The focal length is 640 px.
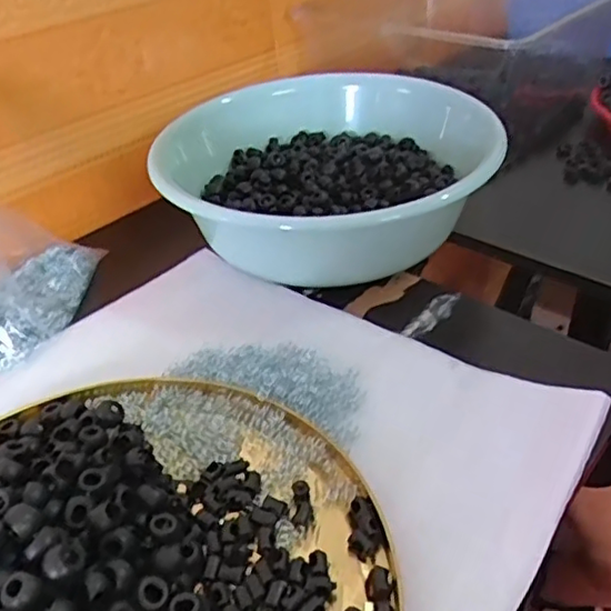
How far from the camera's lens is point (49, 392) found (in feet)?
1.471

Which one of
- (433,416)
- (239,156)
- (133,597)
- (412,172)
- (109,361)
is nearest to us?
(133,597)

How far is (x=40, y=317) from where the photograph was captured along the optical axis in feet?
1.635

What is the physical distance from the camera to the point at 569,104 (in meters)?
0.759

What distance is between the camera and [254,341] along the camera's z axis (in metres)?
0.470

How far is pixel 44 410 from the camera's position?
418 mm

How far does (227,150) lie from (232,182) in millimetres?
43

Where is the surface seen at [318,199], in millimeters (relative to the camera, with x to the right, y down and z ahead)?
(11, -93, 559)

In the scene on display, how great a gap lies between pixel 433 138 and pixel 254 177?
189 mm

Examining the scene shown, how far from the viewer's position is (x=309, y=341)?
1.488ft

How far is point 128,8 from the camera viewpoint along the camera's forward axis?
0.576 metres

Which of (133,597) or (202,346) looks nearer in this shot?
(133,597)

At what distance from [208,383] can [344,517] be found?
13.2 cm

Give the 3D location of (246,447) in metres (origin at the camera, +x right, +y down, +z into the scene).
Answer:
(-0.037, 0.087, 0.393)

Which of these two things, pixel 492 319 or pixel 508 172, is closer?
pixel 492 319

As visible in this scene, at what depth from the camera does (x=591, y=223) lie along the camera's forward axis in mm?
698

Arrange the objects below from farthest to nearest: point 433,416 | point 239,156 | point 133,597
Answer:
point 239,156 → point 433,416 → point 133,597

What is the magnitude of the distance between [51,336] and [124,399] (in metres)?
0.105

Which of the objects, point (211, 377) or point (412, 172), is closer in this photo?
point (211, 377)

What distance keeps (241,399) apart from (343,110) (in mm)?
349

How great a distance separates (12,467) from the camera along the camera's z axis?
350 millimetres

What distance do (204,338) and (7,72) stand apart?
0.284 metres

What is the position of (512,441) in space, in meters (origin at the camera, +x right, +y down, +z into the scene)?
(0.119, 0.078, 0.368)
